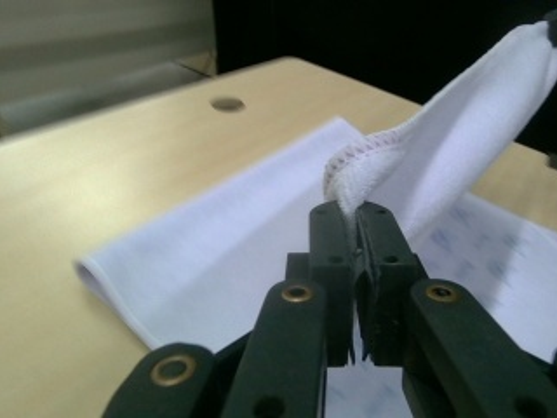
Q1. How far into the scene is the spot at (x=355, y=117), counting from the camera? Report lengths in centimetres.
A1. 57.8cm

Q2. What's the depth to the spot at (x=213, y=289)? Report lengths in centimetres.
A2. 32.1cm

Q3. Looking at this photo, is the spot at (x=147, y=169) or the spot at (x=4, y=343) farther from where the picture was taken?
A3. The spot at (x=147, y=169)

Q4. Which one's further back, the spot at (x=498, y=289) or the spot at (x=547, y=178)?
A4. The spot at (x=547, y=178)

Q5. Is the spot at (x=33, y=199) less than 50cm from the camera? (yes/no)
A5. Yes

